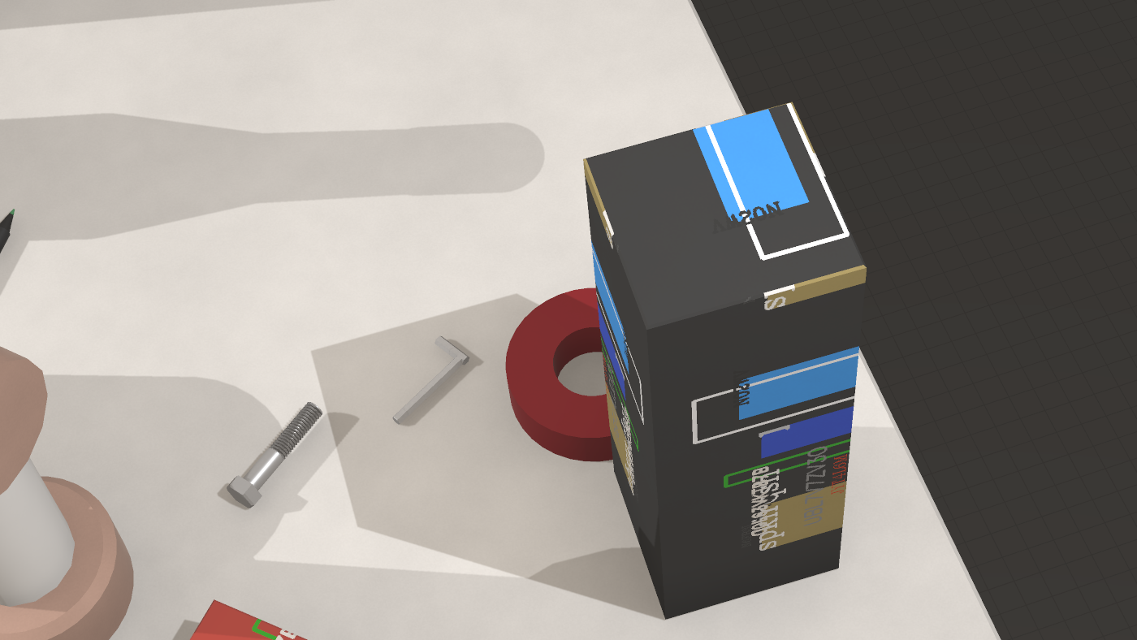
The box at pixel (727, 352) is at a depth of 0.654 m.
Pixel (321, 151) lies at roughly 0.933 m from the camera.
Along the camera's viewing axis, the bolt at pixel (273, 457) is 0.840 m out.
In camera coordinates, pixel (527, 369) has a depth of 0.844 m.
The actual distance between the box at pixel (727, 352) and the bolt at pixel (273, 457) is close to 0.253 m.
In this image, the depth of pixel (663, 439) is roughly 0.688 m.
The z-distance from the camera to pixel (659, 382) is 0.657 m.
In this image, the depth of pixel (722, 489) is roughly 0.728 m.
